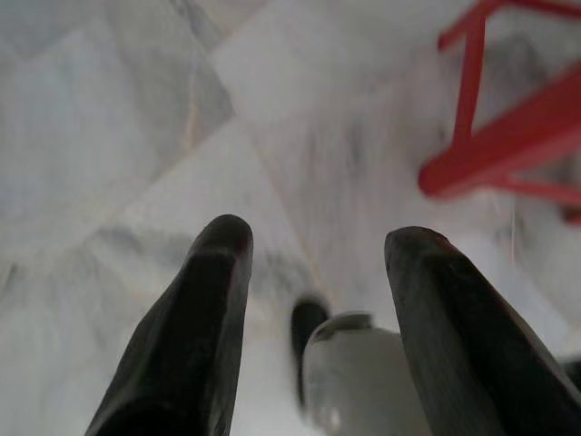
What's the depth to the surface at x=170, y=102?
1. 67.5 cm 2. 137.3 cm
1
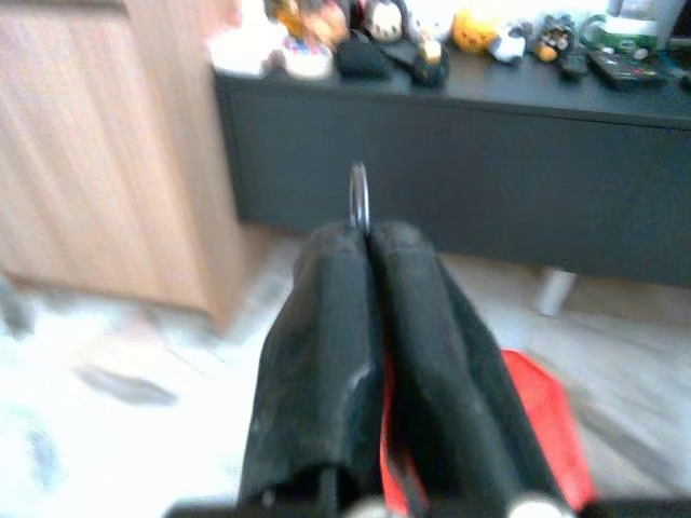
What's the depth to the surface at x=240, y=360?
1. 98.3 cm 2. 33.4 cm 3. 168.5 cm 4. 57.3 cm
1
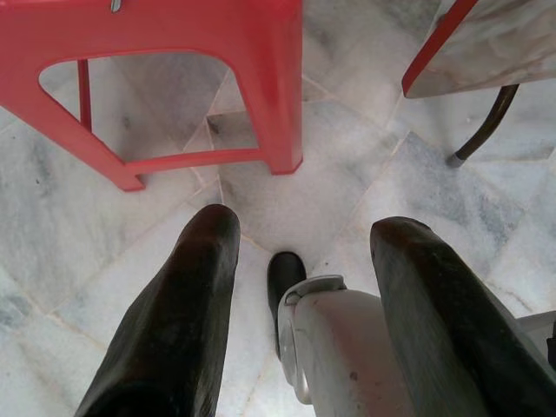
What's the depth to the surface at x=506, y=185?
1. 65.9 cm 2. 131.8 cm 3. 33.0 cm 4. 16.5 cm
1
